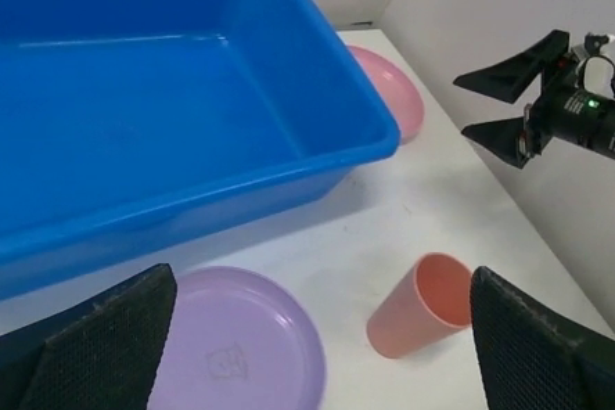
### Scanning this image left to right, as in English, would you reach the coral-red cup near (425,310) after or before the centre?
after

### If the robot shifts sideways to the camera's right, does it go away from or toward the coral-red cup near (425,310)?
toward

